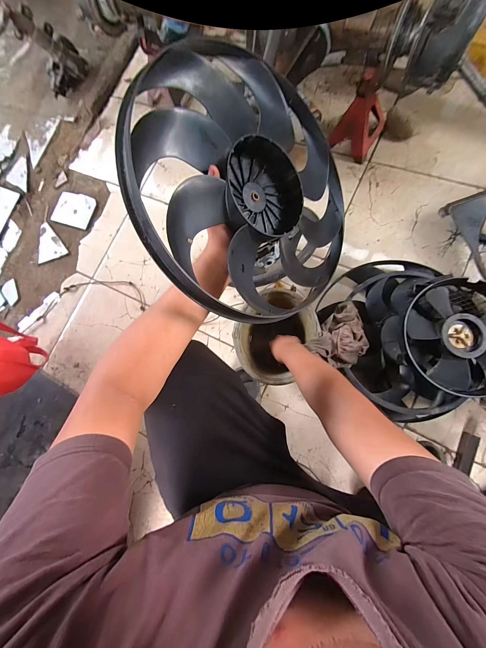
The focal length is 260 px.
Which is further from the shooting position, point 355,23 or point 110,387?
point 355,23

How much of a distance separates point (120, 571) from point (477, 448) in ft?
2.78

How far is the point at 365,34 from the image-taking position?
0.60 m

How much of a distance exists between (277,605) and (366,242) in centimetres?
92.1

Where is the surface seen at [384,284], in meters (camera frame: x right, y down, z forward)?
(0.414, -0.115, 0.751)

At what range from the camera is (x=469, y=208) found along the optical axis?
75.3cm

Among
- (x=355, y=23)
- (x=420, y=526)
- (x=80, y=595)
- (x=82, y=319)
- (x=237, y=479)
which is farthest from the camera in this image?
(x=82, y=319)

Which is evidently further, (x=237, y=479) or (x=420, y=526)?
(x=237, y=479)

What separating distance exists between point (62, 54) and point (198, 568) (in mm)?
1624

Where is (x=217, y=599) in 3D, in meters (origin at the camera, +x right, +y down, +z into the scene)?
(-0.019, 0.201, 0.188)

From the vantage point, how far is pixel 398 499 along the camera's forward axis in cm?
28.0

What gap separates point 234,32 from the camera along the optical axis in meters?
1.05

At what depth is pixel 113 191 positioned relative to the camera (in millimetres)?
1056

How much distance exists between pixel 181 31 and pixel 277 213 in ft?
3.85

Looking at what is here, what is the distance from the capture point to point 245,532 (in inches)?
10.29

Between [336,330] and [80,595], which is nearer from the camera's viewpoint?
[80,595]

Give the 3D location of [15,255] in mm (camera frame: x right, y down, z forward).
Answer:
(-962, -290, 1087)

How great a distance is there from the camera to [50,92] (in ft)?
3.61

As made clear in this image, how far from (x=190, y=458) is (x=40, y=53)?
178.9 centimetres

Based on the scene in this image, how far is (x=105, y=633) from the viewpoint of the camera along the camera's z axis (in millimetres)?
157

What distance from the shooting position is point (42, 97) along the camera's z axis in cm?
110.7

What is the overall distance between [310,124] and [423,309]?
0.54 m

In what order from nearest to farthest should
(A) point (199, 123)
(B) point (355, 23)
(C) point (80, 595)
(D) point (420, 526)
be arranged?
(C) point (80, 595) → (D) point (420, 526) → (A) point (199, 123) → (B) point (355, 23)
